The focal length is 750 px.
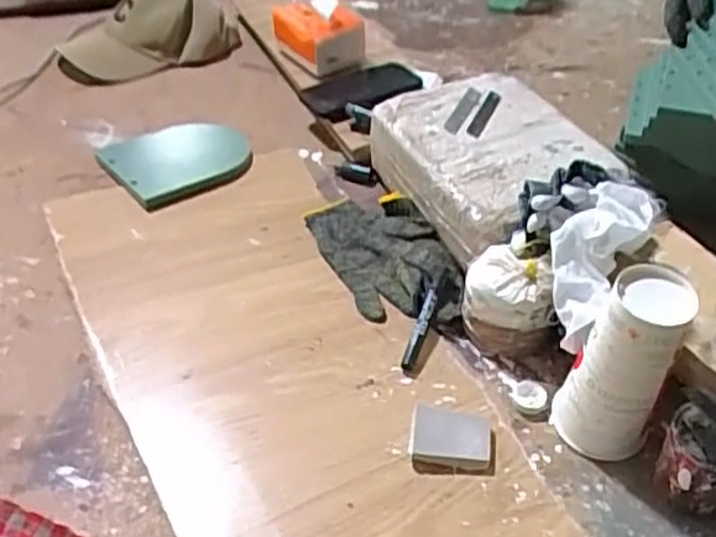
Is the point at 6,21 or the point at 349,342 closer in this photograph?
the point at 349,342

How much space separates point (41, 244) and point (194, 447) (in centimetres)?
35.8

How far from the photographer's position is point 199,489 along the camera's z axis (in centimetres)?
62.5

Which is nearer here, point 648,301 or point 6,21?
point 648,301

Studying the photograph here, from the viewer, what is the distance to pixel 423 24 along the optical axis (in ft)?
4.063

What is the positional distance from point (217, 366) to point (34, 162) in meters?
0.479

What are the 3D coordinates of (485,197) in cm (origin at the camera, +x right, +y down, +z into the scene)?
(12.9, -7.2, 76.1)

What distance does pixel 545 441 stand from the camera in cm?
66.8

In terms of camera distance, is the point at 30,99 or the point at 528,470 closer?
the point at 528,470

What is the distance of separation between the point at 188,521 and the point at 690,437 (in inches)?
15.83

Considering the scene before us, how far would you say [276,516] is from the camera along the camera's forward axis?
0.608 meters

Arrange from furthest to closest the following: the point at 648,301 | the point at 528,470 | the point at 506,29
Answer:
the point at 506,29
the point at 528,470
the point at 648,301

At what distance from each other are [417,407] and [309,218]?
1.015ft

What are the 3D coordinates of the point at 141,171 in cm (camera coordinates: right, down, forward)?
(-28.0, -12.6, 99.0)

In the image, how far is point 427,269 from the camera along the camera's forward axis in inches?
31.66

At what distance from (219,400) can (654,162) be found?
20.43 inches

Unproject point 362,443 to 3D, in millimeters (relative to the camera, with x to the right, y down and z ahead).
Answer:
(5, 153, 662)

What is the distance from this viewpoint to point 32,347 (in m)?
0.750

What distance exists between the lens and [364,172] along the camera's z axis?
98.4 cm

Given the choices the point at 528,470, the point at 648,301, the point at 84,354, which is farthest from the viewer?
the point at 84,354

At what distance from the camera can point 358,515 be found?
1.997ft

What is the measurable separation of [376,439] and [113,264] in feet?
1.291

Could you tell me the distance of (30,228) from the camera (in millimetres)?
893
